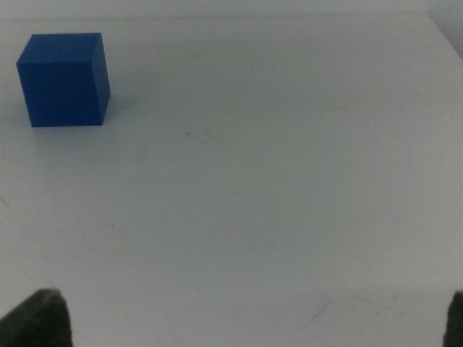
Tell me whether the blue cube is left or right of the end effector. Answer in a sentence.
That's left.
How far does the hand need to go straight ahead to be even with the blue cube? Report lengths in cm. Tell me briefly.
Roughly 32.3 cm ahead of the tips.
